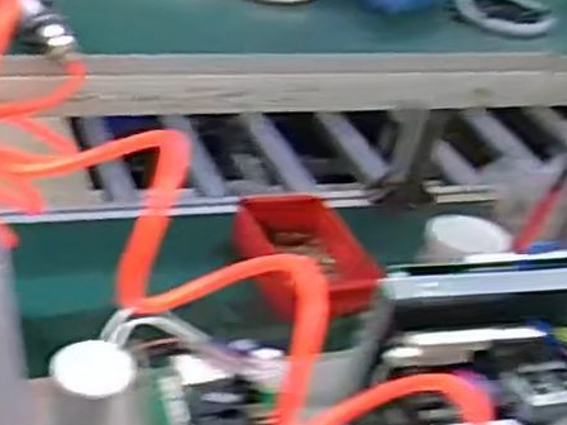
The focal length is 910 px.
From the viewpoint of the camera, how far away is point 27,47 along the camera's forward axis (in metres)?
0.752

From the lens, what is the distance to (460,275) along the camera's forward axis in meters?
0.601

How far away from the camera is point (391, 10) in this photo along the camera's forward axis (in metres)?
0.988

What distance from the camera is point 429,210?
138.1 centimetres

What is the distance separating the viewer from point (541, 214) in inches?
51.85

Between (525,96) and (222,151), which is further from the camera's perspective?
(222,151)

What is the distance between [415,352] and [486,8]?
1.751ft

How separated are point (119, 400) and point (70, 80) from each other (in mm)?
290

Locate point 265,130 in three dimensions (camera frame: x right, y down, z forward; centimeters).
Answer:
(-3.7, -14.6, 167.7)

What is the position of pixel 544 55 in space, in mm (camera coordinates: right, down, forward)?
(244, -150, 948)

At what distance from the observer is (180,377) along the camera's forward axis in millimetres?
614

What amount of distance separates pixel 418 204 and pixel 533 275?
2.583ft

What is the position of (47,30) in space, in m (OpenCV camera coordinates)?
(-0.197, -0.152, 0.749)

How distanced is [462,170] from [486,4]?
27.62 inches

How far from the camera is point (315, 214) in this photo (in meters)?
1.315

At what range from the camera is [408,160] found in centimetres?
144.5

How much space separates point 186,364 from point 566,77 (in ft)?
1.750

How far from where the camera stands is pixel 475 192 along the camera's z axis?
1473 millimetres

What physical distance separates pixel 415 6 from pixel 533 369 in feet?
1.537
